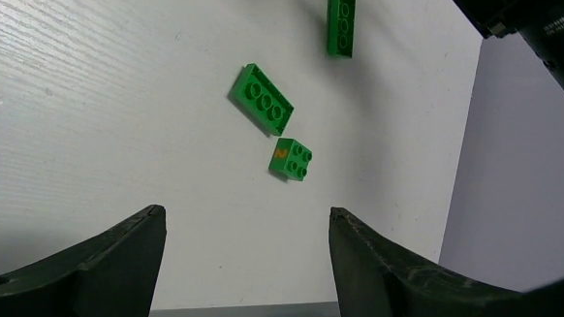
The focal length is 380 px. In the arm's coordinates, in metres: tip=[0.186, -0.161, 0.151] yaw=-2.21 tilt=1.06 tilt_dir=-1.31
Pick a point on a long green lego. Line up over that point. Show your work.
Long green lego: pixel (341, 23)
Going straight down, the gripper lands at: (91, 178)
Error right in the image ≈ 0.259 m
Error up in the image ≈ 0.138 m
Image right, in the arm's axes = (cos(yaw), sin(yaw)) = (cos(-2.21), sin(-2.21)) = (-0.597, -0.803)
Image up, in the arm's axes = (-sin(yaw), cos(yaw)) = (0.803, -0.597)
Move = error right × image right + error up × image up = 0.259 × (-0.597, -0.803) + 0.138 × (0.803, -0.597) = (-0.044, -0.290) m
Target = tip + move = (0.186, -0.161) + (-0.044, -0.290) = (0.142, -0.451) m
Length of the move = √((-0.044)² + (-0.290)²) = 0.293 m
Lined up already (within 0.02 m)? 0.293 ≥ 0.02, so no
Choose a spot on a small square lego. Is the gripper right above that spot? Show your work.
Small square lego: pixel (291, 157)
Going straight down, the gripper lands at: (91, 178)
Error right in the image ≈ 0.173 m
Error up in the image ≈ 0.003 m
Image right, in the arm's axes = (cos(yaw), sin(yaw)) = (cos(-2.21), sin(-2.21)) = (-0.597, -0.803)
Image up, in the arm's axes = (-sin(yaw), cos(yaw)) = (0.803, -0.597)
Move = error right × image right + error up × image up = 0.173 × (-0.597, -0.803) + 0.003 × (0.803, -0.597) = (-0.101, -0.141) m
Target = tip + move = (0.186, -0.161) + (-0.101, -0.141) = (0.085, -0.302) m
Length of the move = √((-0.101)² + (-0.141)²) = 0.173 m
Lined up (within 0.02 m)? 0.173 ≥ 0.02, so no
